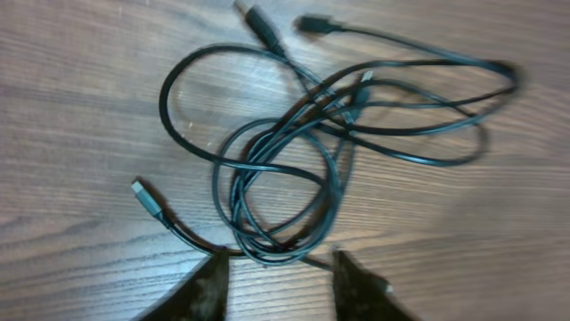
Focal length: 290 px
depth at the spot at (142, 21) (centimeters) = 19.7
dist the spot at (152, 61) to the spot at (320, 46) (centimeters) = 12.5
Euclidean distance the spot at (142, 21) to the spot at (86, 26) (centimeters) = 3.5
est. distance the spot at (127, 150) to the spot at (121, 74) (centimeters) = 5.4
